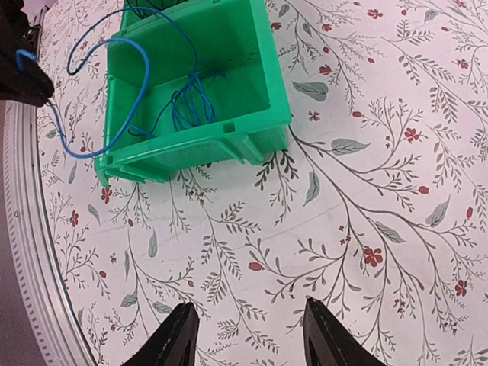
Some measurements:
Give the horizontal offset in the image from the fingertips to the green bin @ x=229, y=30. Answer: left: 0.5 inches
In the wrist camera, up or down from the end effector centerline, how far is the green bin @ x=229, y=30? Answer: up: 4.7 inches
How far away along the pointing direction is the green bin @ x=229, y=30 from the gripper fingertips? Answer: around 6.6 inches
